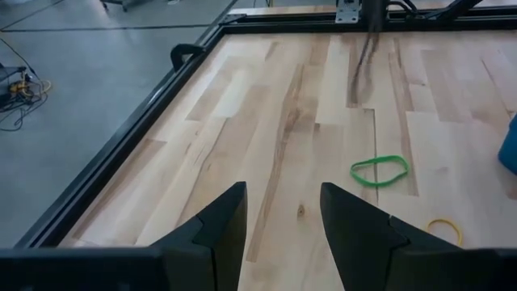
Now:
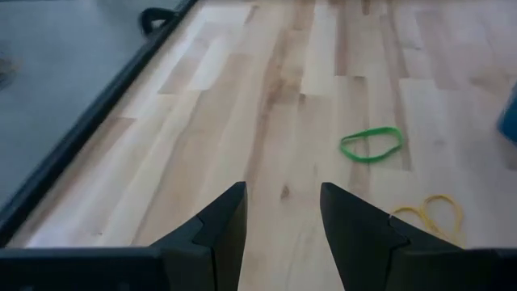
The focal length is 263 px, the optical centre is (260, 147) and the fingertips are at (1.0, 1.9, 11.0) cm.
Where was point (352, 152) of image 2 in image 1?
[362, 177]
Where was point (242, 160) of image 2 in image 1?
[262, 182]
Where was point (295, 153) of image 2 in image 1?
[310, 177]
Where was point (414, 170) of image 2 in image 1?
[419, 196]
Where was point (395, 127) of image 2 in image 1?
[401, 155]
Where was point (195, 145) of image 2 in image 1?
[219, 167]
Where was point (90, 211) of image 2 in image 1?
[125, 224]
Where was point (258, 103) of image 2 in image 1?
[276, 130]
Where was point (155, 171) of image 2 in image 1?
[183, 190]
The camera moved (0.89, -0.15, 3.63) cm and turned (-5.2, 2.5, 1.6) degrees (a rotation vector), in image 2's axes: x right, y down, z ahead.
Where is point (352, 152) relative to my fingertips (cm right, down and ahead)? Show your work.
In image 1: (362, 177)
Lens distortion: small
Without the rotation = (362, 177) rotated by (5.2, -2.5, -1.6) degrees = (349, 150)
Disparity in x = 349 - 352 = -3 px, too small to triangulate
Depth by eye ≈ 29.2 cm
Right of the camera = (x - centre x) × depth / focal length = (352 - 260) × 29.2 / 263 = 10.2 cm
Down from the camera = (y - centre y) × depth / focal length = (152 - 147) × 29.2 / 263 = 0.6 cm
Offset = (right, down, depth) - fingertips = (10.2, 0.6, 29.2) - (1.0, 1.9, 11.0) = (9.2, -1.3, 18.2) cm
Between the fingers? no
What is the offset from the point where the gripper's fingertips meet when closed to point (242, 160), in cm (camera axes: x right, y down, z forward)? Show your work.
In image 1: (262, 182)
Lens distortion: small
Without the rotation = (262, 182) rotated by (5.2, -2.5, -1.6) degrees = (251, 158)
Disparity in x = 251 - 242 = 9 px, too small to triangulate
Depth by eye ≈ 30.4 cm
Right of the camera = (x - centre x) × depth / focal length = (242 - 260) × 30.4 / 263 = -2.1 cm
Down from the camera = (y - centre y) × depth / focal length = (160 - 147) × 30.4 / 263 = 1.5 cm
Offset = (right, down, depth) - fingertips = (-2.1, 1.5, 30.4) - (1.0, 1.9, 11.0) = (-3.1, -0.4, 19.4) cm
Between the fingers? no
